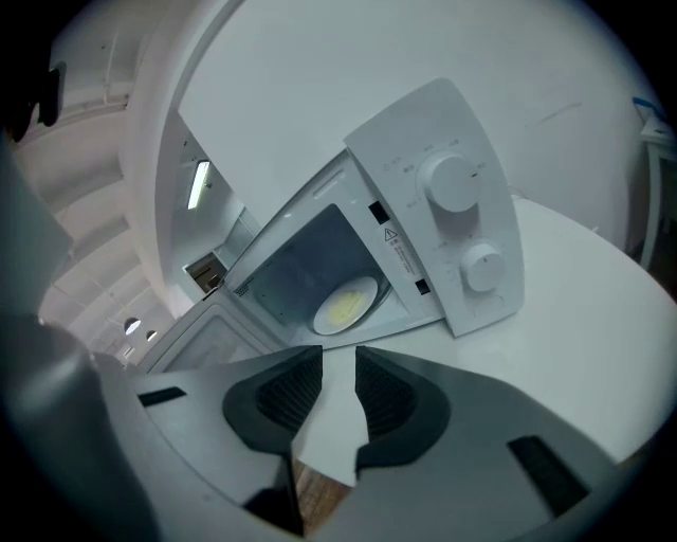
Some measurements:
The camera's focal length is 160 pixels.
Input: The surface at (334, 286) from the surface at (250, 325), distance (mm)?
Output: About 259 millimeters, straight-line.
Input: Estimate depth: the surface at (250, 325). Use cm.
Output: Approximately 32.1 centimeters.
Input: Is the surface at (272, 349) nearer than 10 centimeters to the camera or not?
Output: no
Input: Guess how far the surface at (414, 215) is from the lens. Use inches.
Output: That's 4.7 inches.
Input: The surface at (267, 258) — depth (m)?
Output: That's 0.230 meters.
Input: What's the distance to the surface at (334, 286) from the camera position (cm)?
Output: Roughly 48.6 centimeters.
